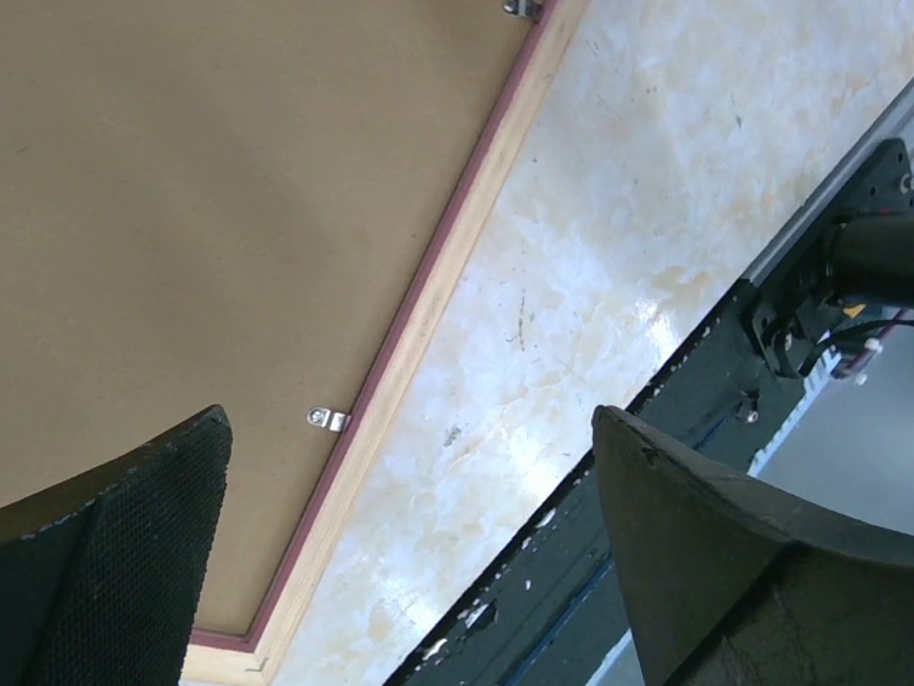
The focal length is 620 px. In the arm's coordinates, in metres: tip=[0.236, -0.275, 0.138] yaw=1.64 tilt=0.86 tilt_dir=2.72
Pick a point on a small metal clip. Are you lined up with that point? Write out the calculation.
Small metal clip: at (332, 420)
Going straight down, the gripper lands at: (271, 353)
Offset right in the picture ≈ 0.027 m
Offset up in the picture ≈ -0.032 m
Picture right, in the arm's axes = (cos(yaw), sin(yaw)) = (cos(1.64), sin(1.64)) = (-0.069, 0.998)
Picture up, in the arm's axes = (-sin(yaw), cos(yaw)) = (-0.998, -0.069)
Move = offset right × picture right + offset up × picture up = 0.027 × (-0.069, 0.998) + (-0.032) × (-0.998, -0.069) = (0.030, 0.029) m
Goal = tip + move = (0.236, -0.275) + (0.030, 0.029) = (0.266, -0.246) m
Length of the move = √(0.030² + 0.029²) = 0.042 m
Lined up (within 0.02 m)? 0.042 ≥ 0.02, so no
